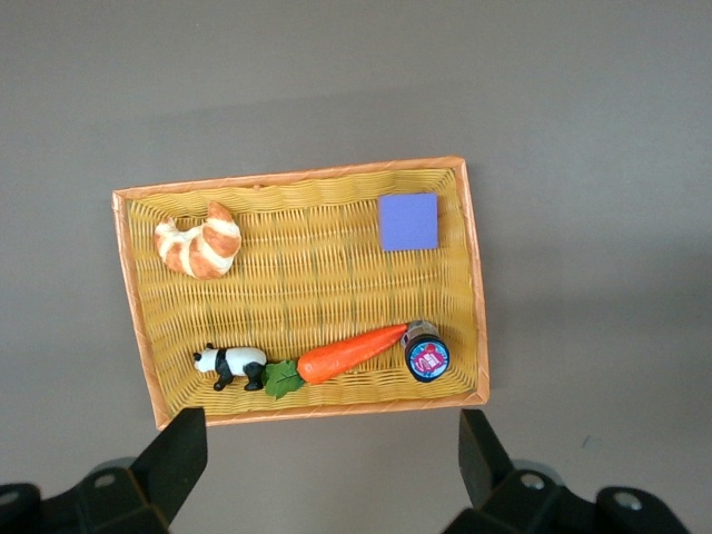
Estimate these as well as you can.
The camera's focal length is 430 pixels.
Operator: The orange-yellow tray seen at (302, 177) right of the gripper? Write 1 for yes and 0 for no.
Robot: 0
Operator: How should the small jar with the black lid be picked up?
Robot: Grip it firmly around its sides
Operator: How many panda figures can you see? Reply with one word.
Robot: One
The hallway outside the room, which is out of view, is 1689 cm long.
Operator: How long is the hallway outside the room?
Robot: 1689 cm
Operator: on the wrist cam picture how far up or down is the orange-yellow tray seen at (302, 177) from where the fingers aim
(in centimetres) Tell me briefly.
Robot: 13.8 cm up.
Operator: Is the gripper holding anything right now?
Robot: No, it's holding nothing
